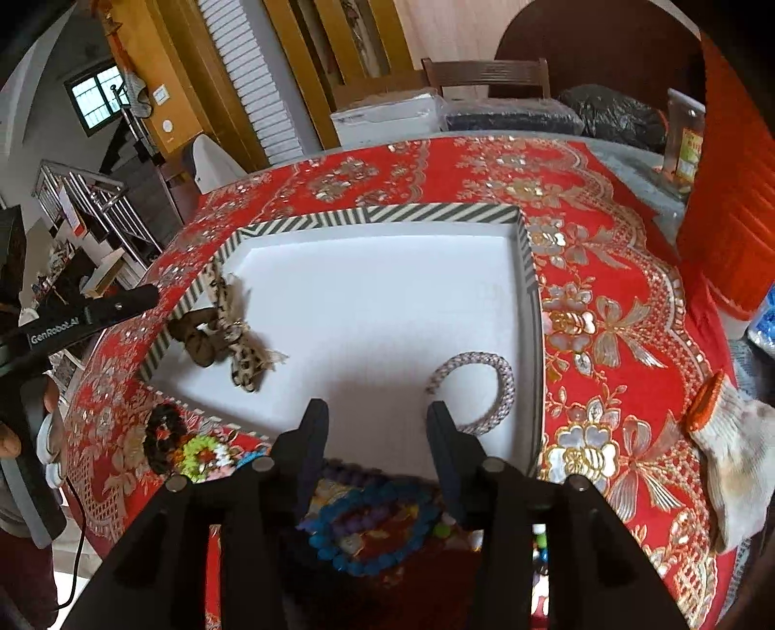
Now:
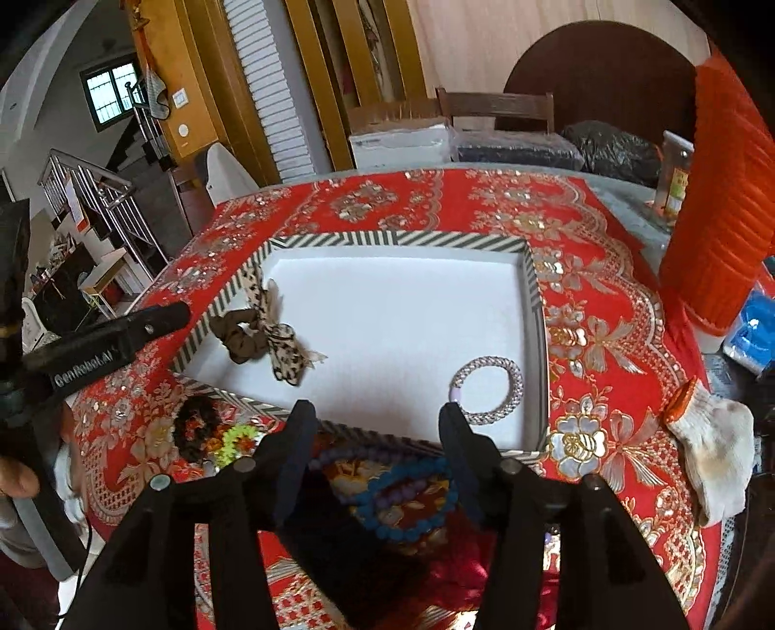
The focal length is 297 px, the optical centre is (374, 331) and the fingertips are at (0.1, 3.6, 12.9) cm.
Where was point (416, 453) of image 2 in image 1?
[376, 476]
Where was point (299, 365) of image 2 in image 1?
[253, 369]
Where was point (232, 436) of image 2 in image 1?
[192, 449]
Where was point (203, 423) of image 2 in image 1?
[169, 433]
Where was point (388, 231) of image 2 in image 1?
[364, 208]
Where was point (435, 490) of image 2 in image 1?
[402, 518]
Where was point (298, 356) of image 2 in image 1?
[249, 360]
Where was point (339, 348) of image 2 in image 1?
[305, 343]
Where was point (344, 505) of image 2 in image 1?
[301, 530]
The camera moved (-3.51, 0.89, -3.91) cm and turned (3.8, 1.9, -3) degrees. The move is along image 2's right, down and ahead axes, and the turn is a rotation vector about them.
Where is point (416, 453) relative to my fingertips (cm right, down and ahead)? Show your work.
Same point in image 1: (376, 476)
Lens distortion: small
Without the rotation = (376, 476) rotated by (-3.8, -1.9, 3) degrees = (358, 501)
Shift in x = 358 - 416 = -58 px
Pixels from centre = 358 - 374 = -16 px
Depth = (focal length × move right - pixels from centre × move ahead) / shift = (297 × (-3.51) - (-16) × (-3.91)) / (-58) = (-1042.47 - 62.56) / (-58) = -1105.03 / (-58) = 19.1 cm
Right of the camera ≈ 2.9 cm
Down from the camera ≈ 8.3 cm
Offset = (right, down, depth) - fingertips = (2.9, 8.3, 19.1) - (0.1, 3.6, 12.9) = (2.8, 4.7, 6.2) cm
Between the fingers? no
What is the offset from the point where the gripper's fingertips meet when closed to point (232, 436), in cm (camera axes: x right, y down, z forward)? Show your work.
Same point in image 1: (192, 449)
Lens distortion: too large to triangulate
Depth by eye ≈ 21.4 cm
Right of the camera ≈ -11.7 cm
Down from the camera ≈ 8.7 cm
Offset = (right, down, depth) - fingertips = (-11.7, 8.7, 21.4) - (0.1, 3.6, 12.9) = (-11.8, 5.1, 8.5) cm
Between the fingers? no
